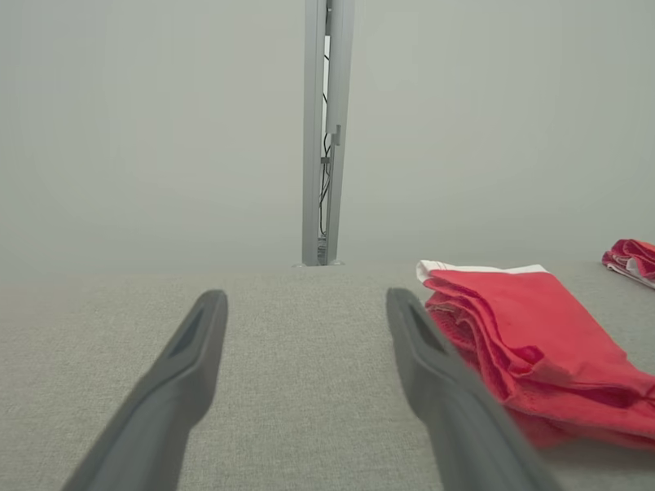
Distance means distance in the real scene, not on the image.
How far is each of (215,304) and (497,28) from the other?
0.759 metres

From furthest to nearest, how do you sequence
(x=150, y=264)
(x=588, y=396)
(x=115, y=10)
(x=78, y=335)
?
(x=150, y=264), (x=115, y=10), (x=78, y=335), (x=588, y=396)

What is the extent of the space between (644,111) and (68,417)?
0.992 m

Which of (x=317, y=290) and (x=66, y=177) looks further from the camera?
(x=66, y=177)

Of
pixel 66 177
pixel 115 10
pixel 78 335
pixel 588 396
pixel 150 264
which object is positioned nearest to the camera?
pixel 588 396

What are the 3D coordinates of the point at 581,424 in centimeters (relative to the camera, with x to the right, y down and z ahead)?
(13.4, 9.5, 20.8)

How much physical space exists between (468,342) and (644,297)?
0.314 m

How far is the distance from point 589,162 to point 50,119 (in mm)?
958

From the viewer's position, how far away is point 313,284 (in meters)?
0.438

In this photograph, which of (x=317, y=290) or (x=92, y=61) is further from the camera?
(x=92, y=61)

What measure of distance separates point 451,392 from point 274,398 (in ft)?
0.718

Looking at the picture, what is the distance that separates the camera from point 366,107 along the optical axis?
0.705 meters

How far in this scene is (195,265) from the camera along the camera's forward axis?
752 mm

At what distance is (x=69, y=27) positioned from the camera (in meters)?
0.581

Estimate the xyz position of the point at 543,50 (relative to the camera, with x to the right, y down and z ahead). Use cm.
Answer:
(36.6, -33.0, 70.5)

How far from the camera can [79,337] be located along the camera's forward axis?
33.0cm

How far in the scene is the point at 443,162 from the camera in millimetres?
759

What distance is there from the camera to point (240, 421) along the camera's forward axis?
24.9 cm

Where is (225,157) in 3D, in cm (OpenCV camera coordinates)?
(-17.4, -15.0, 68.9)

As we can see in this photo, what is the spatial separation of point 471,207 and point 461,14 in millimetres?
332

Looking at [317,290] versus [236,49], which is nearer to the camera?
[317,290]

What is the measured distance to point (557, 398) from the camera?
0.678 feet

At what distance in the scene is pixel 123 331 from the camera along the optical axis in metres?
0.337
